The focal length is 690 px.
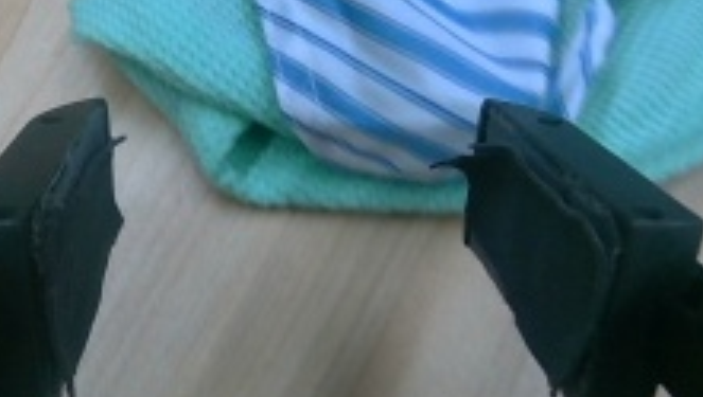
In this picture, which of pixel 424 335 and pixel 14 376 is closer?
pixel 14 376

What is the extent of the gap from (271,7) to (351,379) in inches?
2.91

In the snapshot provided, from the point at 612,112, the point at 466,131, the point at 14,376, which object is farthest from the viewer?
the point at 612,112

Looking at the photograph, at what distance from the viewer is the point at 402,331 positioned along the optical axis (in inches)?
5.40

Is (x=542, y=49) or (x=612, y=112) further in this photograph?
(x=612, y=112)

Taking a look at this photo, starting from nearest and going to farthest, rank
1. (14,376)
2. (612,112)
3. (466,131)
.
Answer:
1. (14,376)
2. (466,131)
3. (612,112)

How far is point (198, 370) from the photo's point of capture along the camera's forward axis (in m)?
0.132

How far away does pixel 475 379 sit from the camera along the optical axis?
135 millimetres

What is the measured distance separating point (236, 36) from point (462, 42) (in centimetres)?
4.4

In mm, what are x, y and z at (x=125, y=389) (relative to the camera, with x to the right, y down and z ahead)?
(-43, 37, 129)

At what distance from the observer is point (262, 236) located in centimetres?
14.2

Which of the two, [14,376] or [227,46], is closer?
[14,376]

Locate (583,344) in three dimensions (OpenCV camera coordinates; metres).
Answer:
(0.025, 0.016, 0.081)

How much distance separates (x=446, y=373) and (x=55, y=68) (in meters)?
0.110

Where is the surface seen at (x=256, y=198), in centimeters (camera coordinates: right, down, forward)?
(-2.0, 0.0, 14.1)

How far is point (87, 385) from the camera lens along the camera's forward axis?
12.9 centimetres

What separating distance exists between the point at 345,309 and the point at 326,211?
21 mm

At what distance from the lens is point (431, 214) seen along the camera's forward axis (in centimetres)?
14.6

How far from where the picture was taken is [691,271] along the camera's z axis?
0.251 feet

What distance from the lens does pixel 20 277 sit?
0.071 m

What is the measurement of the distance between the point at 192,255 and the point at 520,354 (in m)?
0.066

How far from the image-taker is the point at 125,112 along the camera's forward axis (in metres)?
0.151

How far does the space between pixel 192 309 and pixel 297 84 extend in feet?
0.161
